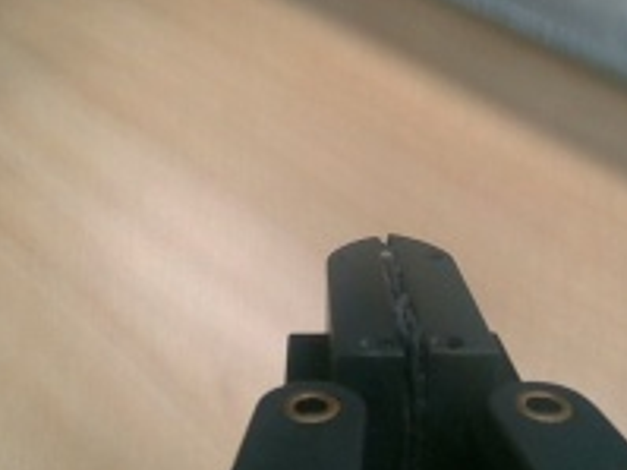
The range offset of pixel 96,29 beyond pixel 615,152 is 0.048m.
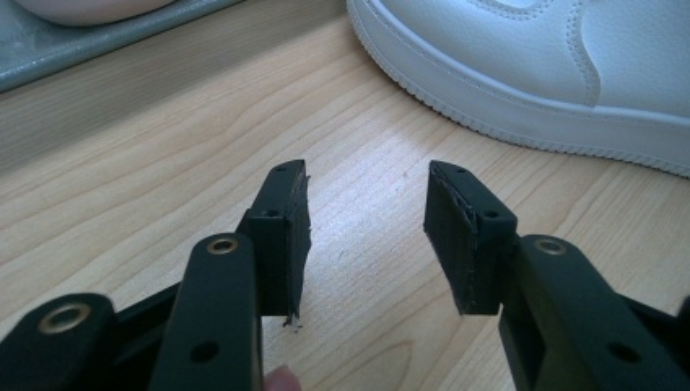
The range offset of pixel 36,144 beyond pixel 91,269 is 0.021m.
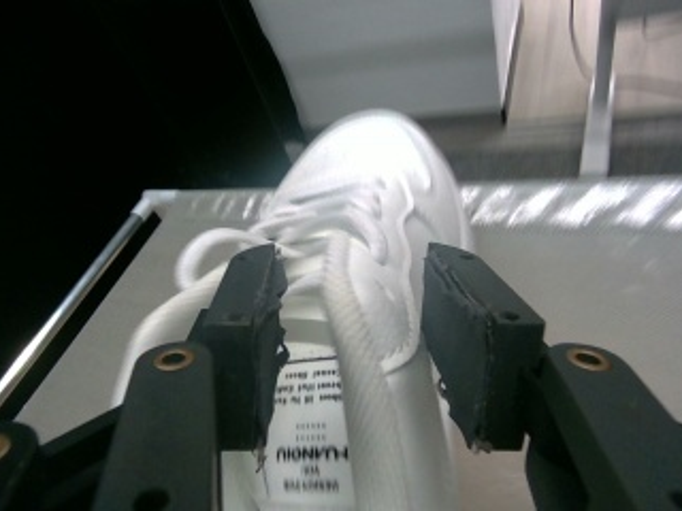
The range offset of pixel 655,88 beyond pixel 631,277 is 1.117m.
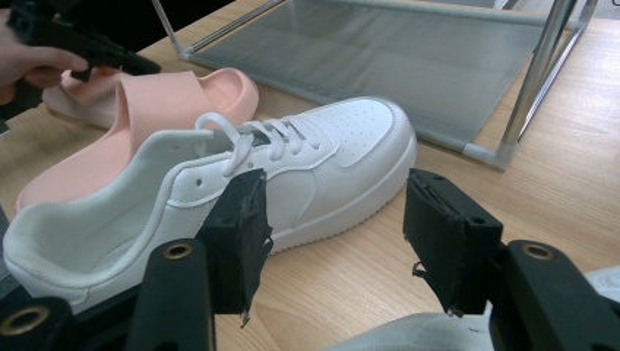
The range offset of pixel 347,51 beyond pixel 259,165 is 0.235m.
